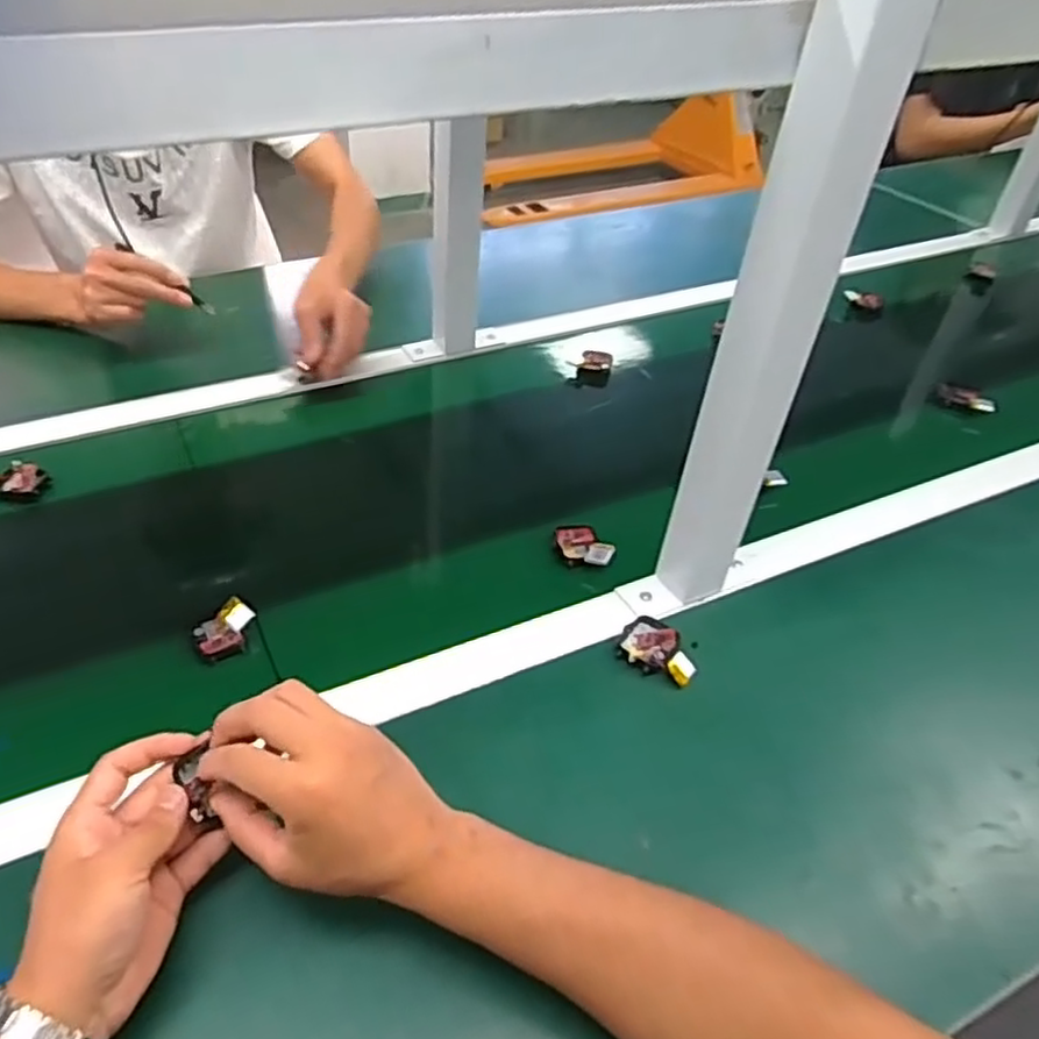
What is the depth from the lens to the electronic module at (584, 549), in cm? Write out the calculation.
Opposite edges: (553, 544), (615, 548)
Physical size across the line of sight ≈ 5.3 cm
Size in pixels = √((615 − 553)² + (548 − 544)²) = 62 px
Focal length ≈ 790 px
Depth = focal length × physical size ÷ size in pixels = 790 × 5.3 ÷ 62 = 67.5 cm
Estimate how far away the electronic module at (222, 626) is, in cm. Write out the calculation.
Opposite edges: (200, 656), (254, 609)
Physical size across the line of sight ≈ 5.4 cm
Size in pixels = √((254 − 200)² + (656 − 609)²) = 72 px
Depth = focal length × physical size ÷ size in pixels = 790 × 5.4 ÷ 72 = 59.2 cm
